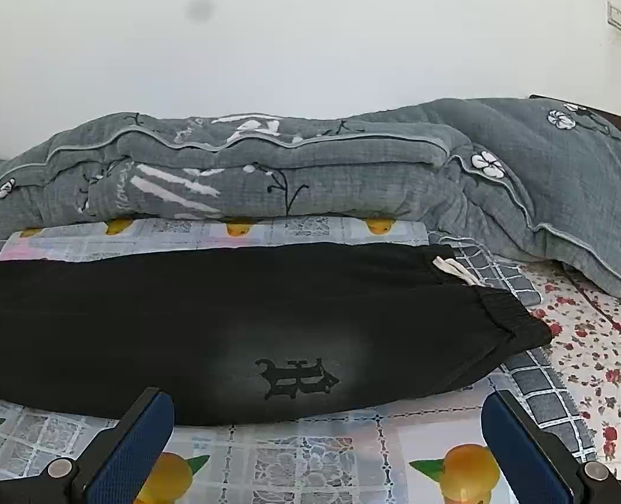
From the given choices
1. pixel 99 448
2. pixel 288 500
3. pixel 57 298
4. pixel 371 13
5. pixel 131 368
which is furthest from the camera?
pixel 371 13

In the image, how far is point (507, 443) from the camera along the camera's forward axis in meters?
0.082

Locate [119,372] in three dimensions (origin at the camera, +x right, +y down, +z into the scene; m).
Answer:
(-0.185, 0.111, 0.299)

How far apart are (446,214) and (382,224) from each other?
114 mm

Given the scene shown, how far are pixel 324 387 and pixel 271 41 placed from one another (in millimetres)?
804

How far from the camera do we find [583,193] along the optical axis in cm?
47.4

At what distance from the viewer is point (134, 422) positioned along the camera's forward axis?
8.4 cm

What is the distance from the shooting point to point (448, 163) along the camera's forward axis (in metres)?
0.617

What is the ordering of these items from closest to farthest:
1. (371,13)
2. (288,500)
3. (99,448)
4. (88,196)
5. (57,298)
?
1. (99,448)
2. (288,500)
3. (57,298)
4. (88,196)
5. (371,13)

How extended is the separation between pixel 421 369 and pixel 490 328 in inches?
3.76

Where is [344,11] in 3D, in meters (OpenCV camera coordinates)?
(0.073, -0.593, 0.743)

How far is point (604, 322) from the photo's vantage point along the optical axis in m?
0.384

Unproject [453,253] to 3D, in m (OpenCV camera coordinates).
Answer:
(0.214, -0.001, 0.517)

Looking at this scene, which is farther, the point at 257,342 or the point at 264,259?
the point at 264,259

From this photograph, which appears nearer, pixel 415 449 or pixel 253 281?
pixel 415 449

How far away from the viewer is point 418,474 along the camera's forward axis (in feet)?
0.748

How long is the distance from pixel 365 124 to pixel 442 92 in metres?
0.349

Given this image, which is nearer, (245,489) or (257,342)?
(245,489)

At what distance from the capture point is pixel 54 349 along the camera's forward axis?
1.051ft

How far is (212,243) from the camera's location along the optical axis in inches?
23.34

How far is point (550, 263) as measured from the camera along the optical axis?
562mm

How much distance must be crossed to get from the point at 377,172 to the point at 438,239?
15.1 centimetres

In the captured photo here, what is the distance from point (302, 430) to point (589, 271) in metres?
0.492
